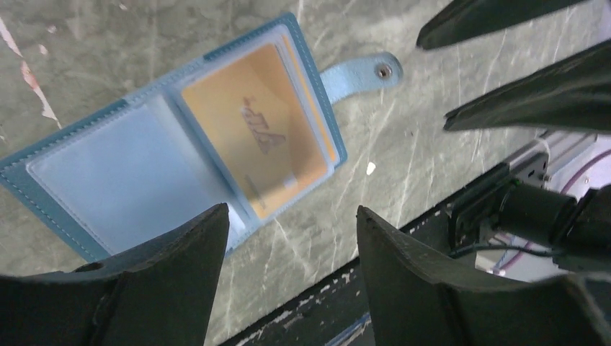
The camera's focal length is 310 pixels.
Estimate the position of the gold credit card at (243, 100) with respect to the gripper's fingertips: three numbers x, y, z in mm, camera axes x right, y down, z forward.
(-26, -56, 13)
